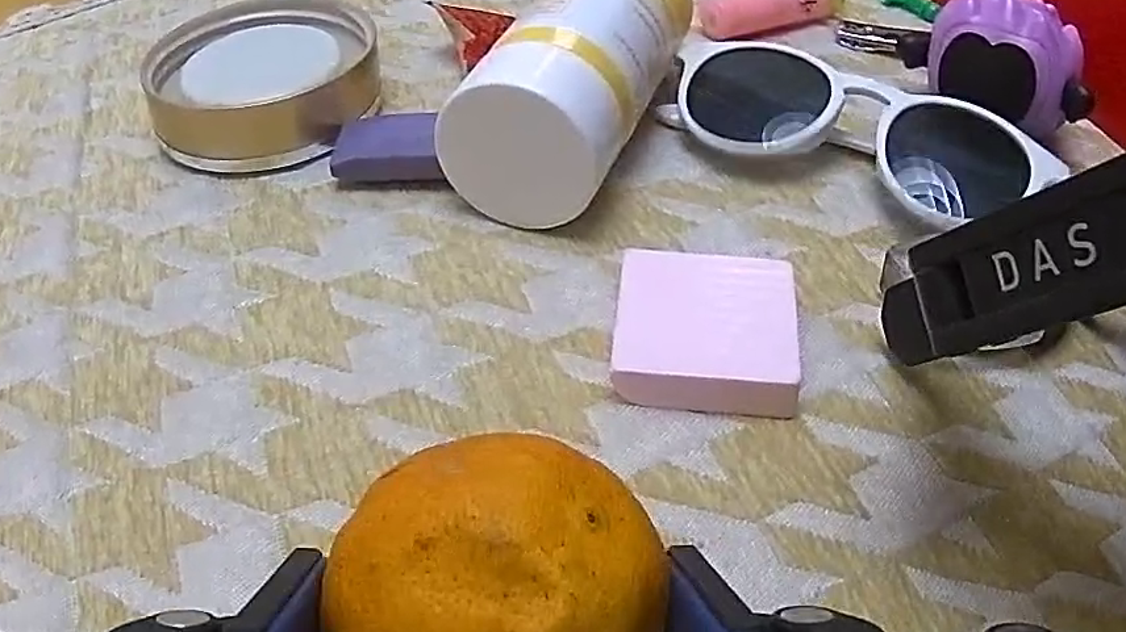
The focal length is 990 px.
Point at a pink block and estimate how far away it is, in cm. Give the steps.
Location: (704, 329)
Opposite edges: (615, 327), (797, 340)
Size in pixels = sqrt((797 - 615)**2 + (340 - 327)**2) = 182 px
True size ~ 4.1 cm
Depth = focal length * true size / size in pixels = 990 * 4.1 / 182 = 22.3 cm
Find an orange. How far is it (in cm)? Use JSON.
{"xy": [492, 589], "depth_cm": 12.4}
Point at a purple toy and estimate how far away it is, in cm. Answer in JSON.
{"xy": [997, 50], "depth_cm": 26.2}
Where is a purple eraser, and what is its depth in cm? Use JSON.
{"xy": [390, 145], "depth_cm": 27.2}
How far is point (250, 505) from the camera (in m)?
0.20
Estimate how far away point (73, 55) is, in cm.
35.8
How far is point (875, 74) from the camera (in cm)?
32.0
